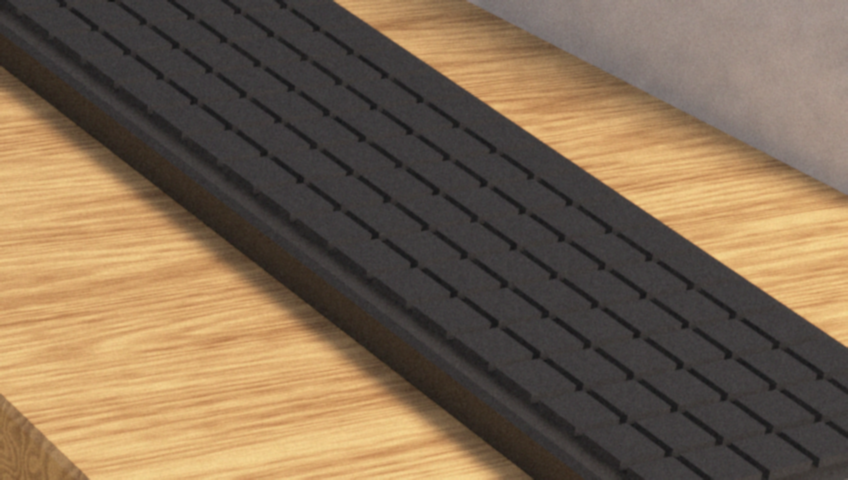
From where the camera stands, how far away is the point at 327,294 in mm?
1042

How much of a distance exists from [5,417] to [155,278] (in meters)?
0.097

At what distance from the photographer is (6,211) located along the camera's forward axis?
1072 mm

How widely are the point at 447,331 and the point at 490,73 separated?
236 mm

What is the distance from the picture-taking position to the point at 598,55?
1.259 metres

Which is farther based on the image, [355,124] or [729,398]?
[355,124]

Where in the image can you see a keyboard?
(446, 239)

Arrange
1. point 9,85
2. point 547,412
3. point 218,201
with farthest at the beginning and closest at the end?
point 9,85
point 218,201
point 547,412

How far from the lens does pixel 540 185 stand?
1.118m

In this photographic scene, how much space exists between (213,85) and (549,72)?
0.153 metres

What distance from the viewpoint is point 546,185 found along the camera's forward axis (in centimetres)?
112.2

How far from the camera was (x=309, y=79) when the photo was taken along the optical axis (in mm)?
1160

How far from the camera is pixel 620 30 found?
1.250 m

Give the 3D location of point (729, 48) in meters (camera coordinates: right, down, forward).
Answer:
(0.103, -0.065, 1.220)

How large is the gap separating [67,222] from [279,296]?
70 millimetres

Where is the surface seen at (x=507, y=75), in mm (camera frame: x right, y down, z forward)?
(29, -56, 1238)

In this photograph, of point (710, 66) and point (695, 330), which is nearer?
point (695, 330)

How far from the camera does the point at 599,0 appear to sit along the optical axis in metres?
1.253
